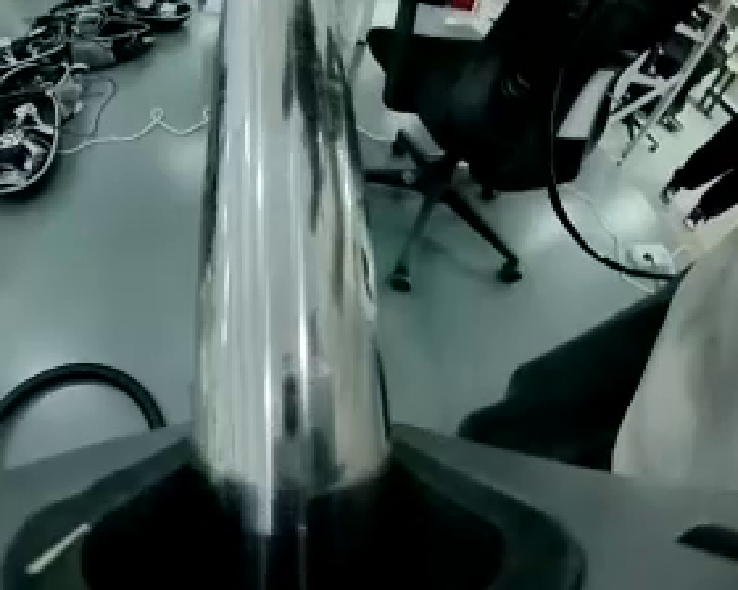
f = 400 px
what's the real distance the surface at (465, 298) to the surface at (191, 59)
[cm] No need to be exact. 157 cm
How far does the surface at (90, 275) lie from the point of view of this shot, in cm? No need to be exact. The surface at (90, 275) sits about 90 cm away.
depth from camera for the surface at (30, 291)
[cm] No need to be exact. Approximately 82 cm.
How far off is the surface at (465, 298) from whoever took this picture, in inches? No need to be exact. It's about 48 in away.
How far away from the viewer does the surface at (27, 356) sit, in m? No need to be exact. Estimated at 0.75 m.
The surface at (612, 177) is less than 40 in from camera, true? no
